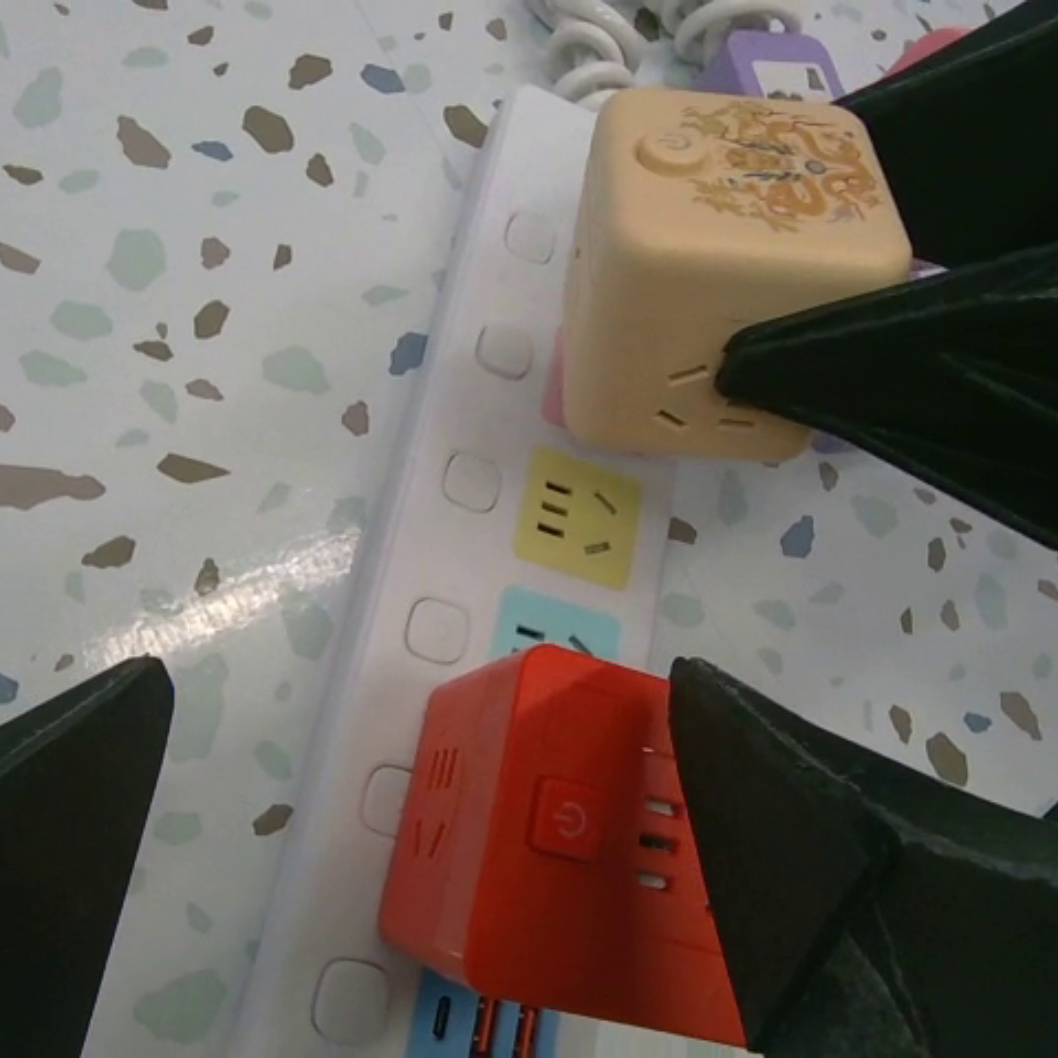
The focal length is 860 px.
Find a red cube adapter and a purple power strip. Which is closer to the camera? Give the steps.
Red cube adapter: pixel (545, 887), depth ≈ 14.3 cm
Purple power strip: pixel (761, 65), depth ≈ 31.4 cm
Compare the depths: 14.3 < 31.4
Closer: red cube adapter
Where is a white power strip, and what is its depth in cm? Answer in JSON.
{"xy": [490, 486], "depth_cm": 22.9}
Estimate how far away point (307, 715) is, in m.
0.226
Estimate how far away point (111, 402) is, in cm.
23.4
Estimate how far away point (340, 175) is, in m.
0.280
